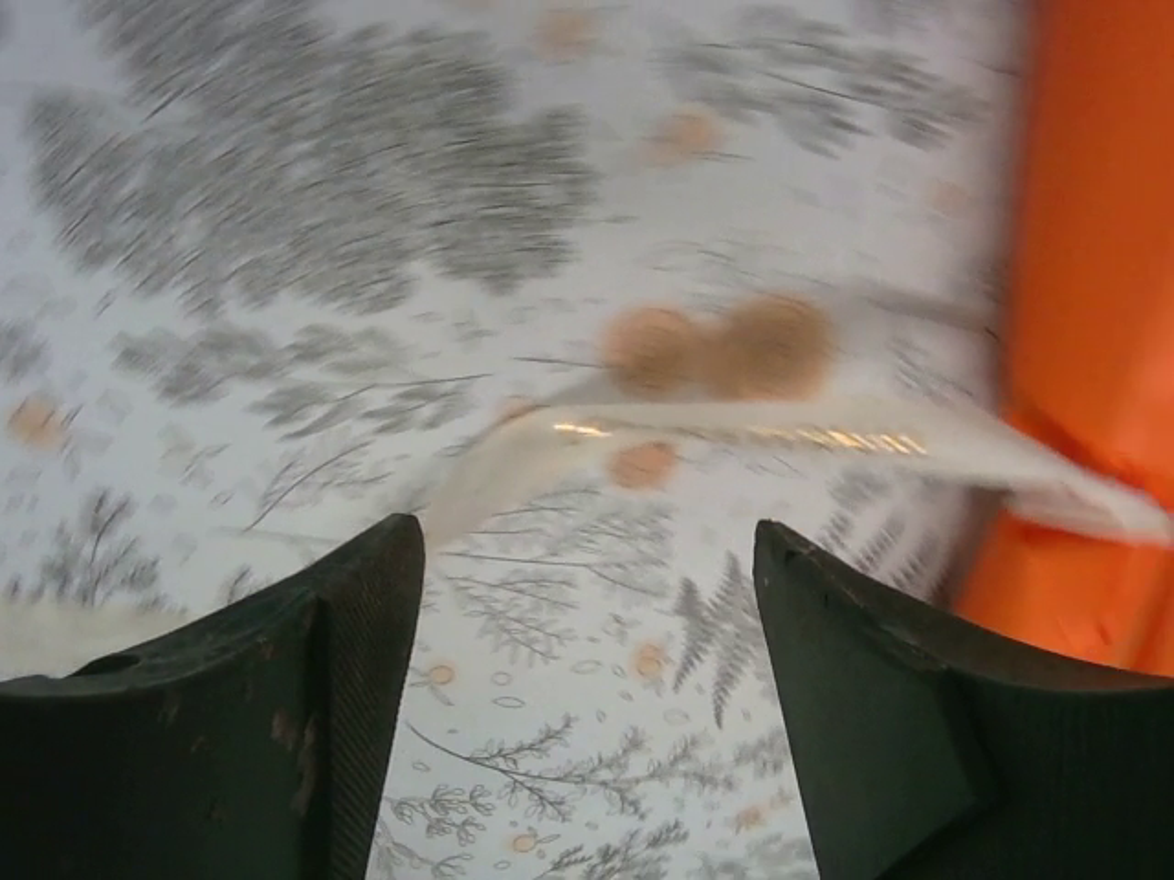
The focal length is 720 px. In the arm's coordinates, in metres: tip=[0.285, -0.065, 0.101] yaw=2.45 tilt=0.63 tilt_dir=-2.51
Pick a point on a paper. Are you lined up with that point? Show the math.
Paper: at (1092, 310)
Where the gripper would land if it went straight down: (537, 423)
Gap right in the picture: about 0.158 m
Gap up in the picture: about 0.038 m
Picture right, in the arm's axes = (cos(yaw), sin(yaw)) = (cos(2.45), sin(2.45)) = (-0.770, 0.638)
Picture up, in the arm's axes = (-sin(yaw), cos(yaw)) = (-0.638, -0.770)
Move = gap right * picture right + gap up * picture up = 0.158 * (-0.770, 0.638) + 0.038 * (-0.638, -0.770) = (-0.146, 0.072) m
Goal = tip + move = (0.285, -0.065) + (-0.146, 0.072) = (0.139, 0.007) m
Distance to move = sqrt((-0.146)^2 + 0.072^2) = 0.163 m
Lined up (within 0.02 m)? 0.163 >= 0.02, so no
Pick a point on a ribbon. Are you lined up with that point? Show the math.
Ribbon: at (753, 429)
Where the gripper would land if it went straight down: (537, 423)
Gap right in the picture: about 0.076 m
Gap up in the picture: about -0.006 m
Picture right, in the arm's axes = (cos(yaw), sin(yaw)) = (cos(2.45), sin(2.45)) = (-0.770, 0.638)
Picture up, in the arm's axes = (-sin(yaw), cos(yaw)) = (-0.638, -0.770)
Move = gap right * picture right + gap up * picture up = 0.076 * (-0.770, 0.638) + (-0.006) * (-0.638, -0.770) = (-0.055, 0.053) m
Goal = tip + move = (0.285, -0.065) + (-0.055, 0.053) = (0.230, -0.012) m
Distance to move = sqrt((-0.055)^2 + 0.053^2) = 0.076 m
Lined up (within 0.02 m)? 0.076 >= 0.02, so no
